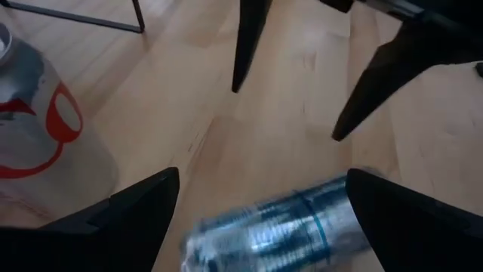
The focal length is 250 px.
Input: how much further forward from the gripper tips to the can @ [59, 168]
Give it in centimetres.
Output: That'd be 3.2 centimetres.
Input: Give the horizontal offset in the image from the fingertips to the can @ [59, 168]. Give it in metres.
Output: About 0.119 metres left, I think.
